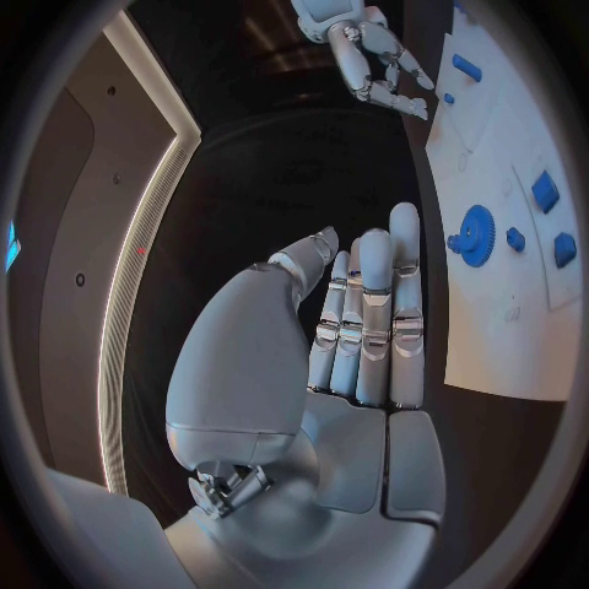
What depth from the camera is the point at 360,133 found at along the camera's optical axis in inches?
27.00

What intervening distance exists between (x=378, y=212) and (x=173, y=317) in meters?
1.121

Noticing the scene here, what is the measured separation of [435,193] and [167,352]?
1231 millimetres

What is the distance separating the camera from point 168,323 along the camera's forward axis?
2.647 ft

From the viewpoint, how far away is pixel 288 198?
2.380ft

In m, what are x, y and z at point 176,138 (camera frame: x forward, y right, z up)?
(1.084, -1.170, 1.216)

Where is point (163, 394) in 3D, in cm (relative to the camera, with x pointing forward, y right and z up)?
(70.5, -76.3, -46.4)

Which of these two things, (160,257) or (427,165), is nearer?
(427,165)

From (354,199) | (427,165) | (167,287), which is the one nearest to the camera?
(427,165)

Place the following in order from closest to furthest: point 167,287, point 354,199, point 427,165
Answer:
1. point 427,165
2. point 354,199
3. point 167,287

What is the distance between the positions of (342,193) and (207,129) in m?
1.541

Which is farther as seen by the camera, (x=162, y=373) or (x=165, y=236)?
(x=165, y=236)

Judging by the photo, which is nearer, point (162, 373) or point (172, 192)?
point (162, 373)

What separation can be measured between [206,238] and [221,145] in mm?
738

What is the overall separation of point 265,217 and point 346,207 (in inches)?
14.47

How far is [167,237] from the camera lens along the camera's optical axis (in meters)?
0.999

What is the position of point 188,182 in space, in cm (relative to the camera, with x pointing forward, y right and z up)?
(108.5, -89.4, 74.2)

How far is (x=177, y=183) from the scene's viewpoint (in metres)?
1.169

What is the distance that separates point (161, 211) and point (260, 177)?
1025 millimetres

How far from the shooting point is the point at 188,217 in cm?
95.3

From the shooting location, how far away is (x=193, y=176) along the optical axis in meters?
1.081

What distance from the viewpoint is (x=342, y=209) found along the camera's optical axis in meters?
0.636

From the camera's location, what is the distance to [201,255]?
2.700 feet
